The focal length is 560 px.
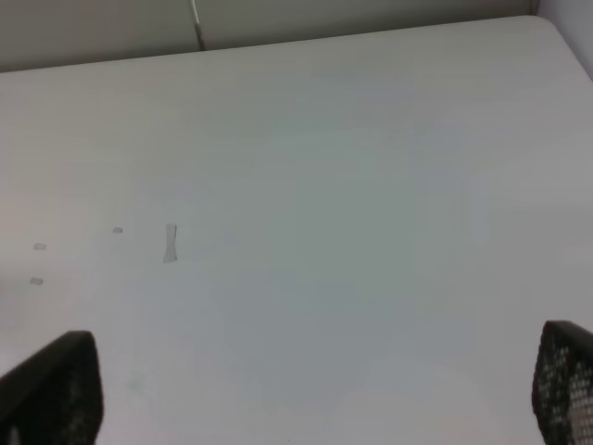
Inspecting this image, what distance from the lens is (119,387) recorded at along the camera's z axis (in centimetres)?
36.5

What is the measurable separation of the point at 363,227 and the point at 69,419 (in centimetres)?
34.4

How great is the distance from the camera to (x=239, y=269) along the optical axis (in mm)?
418

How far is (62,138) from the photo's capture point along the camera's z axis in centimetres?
54.1

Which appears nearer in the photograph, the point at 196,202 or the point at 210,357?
the point at 210,357

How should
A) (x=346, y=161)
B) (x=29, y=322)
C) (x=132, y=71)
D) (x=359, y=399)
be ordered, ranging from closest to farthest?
(x=359, y=399), (x=29, y=322), (x=346, y=161), (x=132, y=71)

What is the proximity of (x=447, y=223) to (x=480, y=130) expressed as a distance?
4.52 inches

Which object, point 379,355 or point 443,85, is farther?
point 443,85

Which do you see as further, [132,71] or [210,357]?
[132,71]

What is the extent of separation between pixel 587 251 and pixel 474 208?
0.08m

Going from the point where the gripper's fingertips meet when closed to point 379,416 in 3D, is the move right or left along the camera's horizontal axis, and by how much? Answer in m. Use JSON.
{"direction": "right", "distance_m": 0.046}

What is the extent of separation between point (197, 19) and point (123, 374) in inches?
15.29

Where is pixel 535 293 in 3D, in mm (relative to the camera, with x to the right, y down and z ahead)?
(163, 46, 381)

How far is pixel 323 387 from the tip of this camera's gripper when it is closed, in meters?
0.24

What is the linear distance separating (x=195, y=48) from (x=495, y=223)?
382 mm

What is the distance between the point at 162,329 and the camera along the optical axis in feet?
1.28

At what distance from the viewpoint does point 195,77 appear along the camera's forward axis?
588mm

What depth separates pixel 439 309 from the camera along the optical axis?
380 millimetres

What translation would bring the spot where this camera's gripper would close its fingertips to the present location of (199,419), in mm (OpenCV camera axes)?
(-63, 88, 226)

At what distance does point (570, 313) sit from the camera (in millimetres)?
369

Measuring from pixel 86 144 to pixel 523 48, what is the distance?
0.44 m

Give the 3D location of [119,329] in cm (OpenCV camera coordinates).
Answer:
(-12.3, 7.3, 39.4)

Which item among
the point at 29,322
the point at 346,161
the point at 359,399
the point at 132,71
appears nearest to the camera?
the point at 359,399

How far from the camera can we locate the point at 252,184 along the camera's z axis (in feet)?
1.56

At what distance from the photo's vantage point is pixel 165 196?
47.7 centimetres

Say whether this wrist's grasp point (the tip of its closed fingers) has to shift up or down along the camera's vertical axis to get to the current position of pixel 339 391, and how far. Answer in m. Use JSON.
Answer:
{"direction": "down", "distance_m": 0.072}

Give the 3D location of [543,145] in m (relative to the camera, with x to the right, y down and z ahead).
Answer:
(0.209, -0.068, 0.474)
